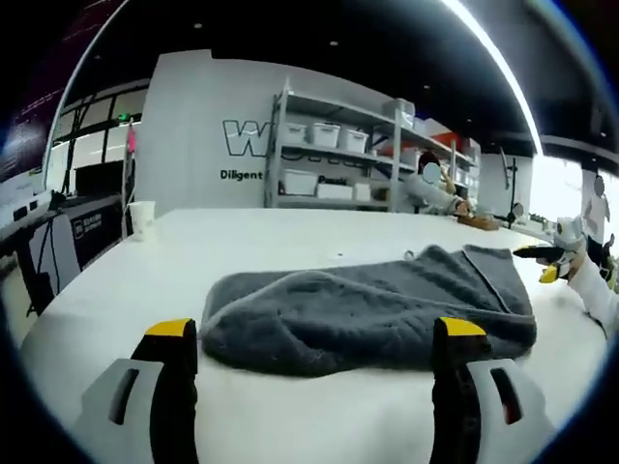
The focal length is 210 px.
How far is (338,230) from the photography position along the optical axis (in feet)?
1.956

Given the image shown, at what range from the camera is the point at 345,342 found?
13.7 cm

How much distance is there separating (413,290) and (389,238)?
321 mm

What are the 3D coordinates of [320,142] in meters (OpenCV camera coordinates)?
(0.071, -0.923, 1.998)

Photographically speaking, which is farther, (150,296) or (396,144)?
(396,144)

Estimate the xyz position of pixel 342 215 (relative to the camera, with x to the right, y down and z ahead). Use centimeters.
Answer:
(12.8, -7.1, 89.6)

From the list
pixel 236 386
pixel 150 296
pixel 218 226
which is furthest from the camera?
pixel 218 226

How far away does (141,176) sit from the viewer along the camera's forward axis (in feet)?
5.561

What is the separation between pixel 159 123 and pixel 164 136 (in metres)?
0.206

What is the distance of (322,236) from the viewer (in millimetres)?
526

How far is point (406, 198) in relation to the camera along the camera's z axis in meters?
1.590

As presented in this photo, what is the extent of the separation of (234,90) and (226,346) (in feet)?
9.170

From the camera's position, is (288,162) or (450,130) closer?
(288,162)

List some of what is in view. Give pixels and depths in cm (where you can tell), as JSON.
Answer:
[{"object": "grey towel", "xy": [372, 309], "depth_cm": 20.5}, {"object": "white table", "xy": [290, 417]}, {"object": "paper cup", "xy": [142, 216], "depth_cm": 32.8}]

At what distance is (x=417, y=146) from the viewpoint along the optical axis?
3222mm

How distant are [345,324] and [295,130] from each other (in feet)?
7.239

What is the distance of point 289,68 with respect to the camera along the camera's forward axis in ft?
7.147

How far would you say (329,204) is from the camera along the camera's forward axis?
277.9 cm
